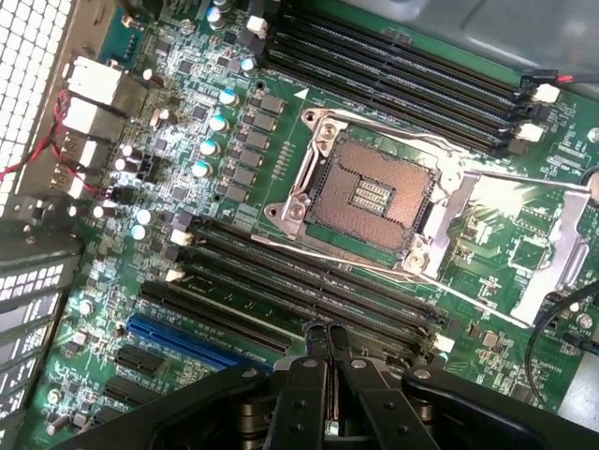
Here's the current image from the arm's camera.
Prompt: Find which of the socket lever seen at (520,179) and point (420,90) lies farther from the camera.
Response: The farther one is point (420,90).

